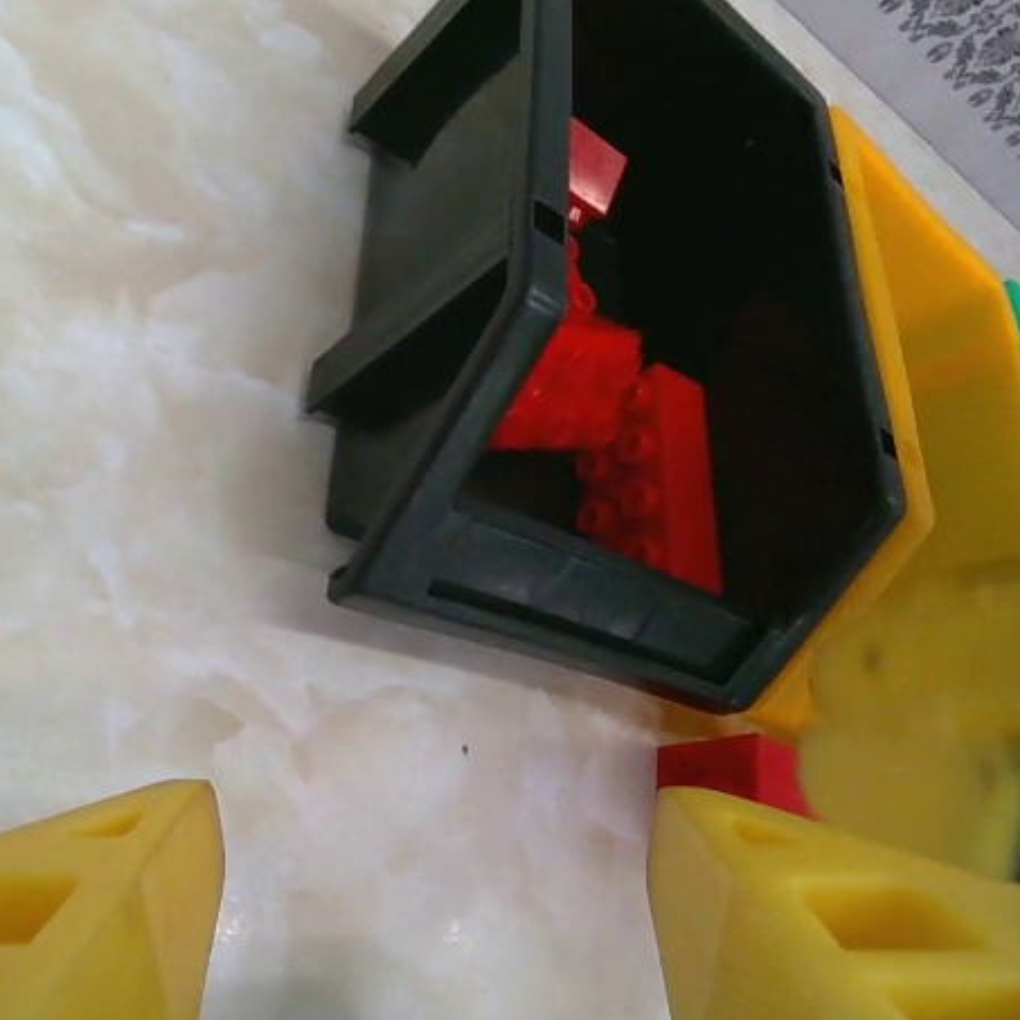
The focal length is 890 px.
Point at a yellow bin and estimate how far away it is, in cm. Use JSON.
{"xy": [980, 480], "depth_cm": 30.4}
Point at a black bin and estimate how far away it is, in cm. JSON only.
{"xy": [721, 255], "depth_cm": 26.6}
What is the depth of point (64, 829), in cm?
7.8
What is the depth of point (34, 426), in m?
0.166
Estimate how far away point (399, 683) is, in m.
0.199
